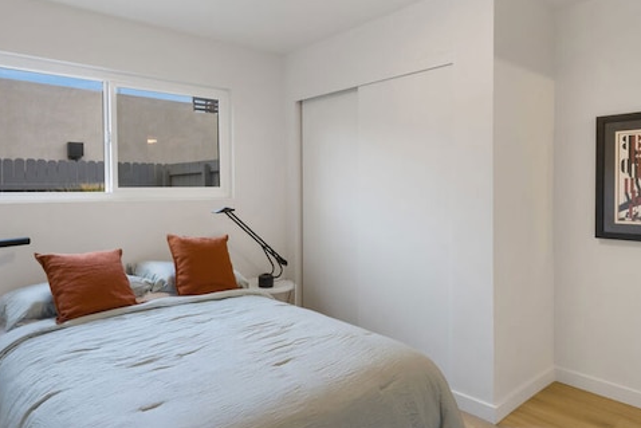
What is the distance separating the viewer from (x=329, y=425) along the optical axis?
1.48m

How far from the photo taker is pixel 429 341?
293cm

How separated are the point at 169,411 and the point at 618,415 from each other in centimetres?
263

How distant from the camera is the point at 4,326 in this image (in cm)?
237

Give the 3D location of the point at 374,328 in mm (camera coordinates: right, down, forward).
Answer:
(394, 831, 3268)

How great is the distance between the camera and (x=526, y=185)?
2.83 m

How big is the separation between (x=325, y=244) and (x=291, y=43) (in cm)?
166

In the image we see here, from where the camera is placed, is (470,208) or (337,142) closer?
(470,208)

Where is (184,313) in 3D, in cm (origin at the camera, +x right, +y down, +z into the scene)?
(-74, 54, 240)

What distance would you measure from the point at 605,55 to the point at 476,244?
1.48 m

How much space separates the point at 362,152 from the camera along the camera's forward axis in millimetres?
3264

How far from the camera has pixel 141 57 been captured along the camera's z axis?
10.3 feet

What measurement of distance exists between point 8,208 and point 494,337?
2965mm

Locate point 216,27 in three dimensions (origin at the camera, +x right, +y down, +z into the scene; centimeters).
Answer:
(-76, -136, 324)

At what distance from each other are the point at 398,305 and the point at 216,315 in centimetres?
131

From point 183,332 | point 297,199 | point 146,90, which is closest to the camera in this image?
point 183,332

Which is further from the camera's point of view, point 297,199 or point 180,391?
point 297,199

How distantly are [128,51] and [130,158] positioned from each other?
2.44ft

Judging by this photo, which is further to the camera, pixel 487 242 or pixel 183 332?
pixel 487 242

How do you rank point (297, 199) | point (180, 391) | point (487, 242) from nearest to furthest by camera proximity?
point (180, 391), point (487, 242), point (297, 199)

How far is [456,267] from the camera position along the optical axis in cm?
273

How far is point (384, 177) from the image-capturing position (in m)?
3.13

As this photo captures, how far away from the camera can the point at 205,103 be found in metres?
3.60
